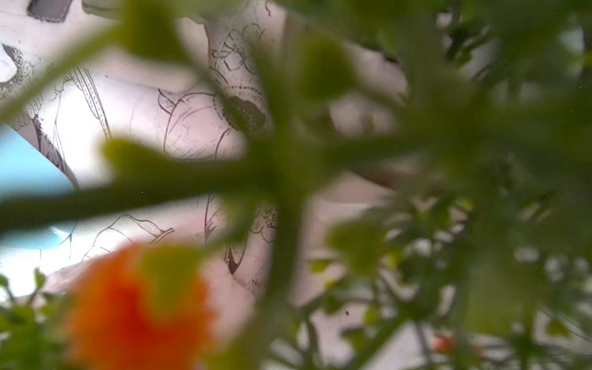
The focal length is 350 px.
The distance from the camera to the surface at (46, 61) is 190 mm.
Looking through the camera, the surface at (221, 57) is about 178 mm away.
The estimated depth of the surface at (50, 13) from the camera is 188 mm.
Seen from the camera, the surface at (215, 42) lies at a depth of 180 mm.
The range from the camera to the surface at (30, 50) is 188 mm.
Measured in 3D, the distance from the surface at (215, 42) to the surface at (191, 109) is 34 mm.
